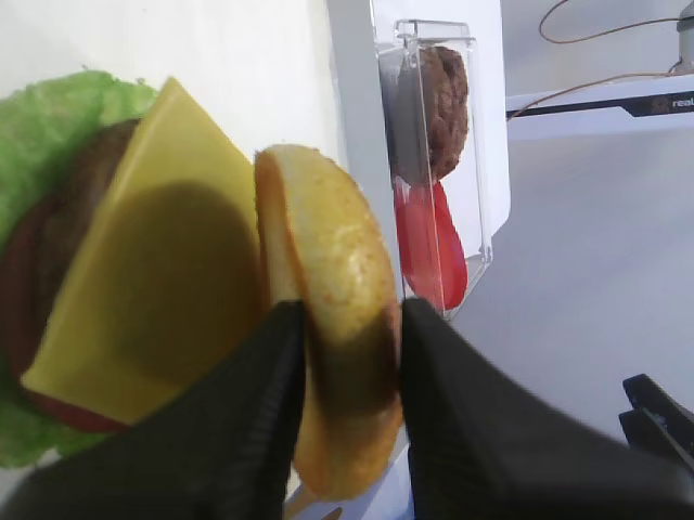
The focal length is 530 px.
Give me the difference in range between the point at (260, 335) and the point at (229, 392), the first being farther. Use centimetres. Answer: 2.1cm
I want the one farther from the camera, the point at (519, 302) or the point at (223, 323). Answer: The point at (519, 302)
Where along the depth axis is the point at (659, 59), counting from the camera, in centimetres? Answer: 123.1cm
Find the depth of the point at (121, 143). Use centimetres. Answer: 12.6cm
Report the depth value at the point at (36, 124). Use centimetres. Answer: 12.6cm
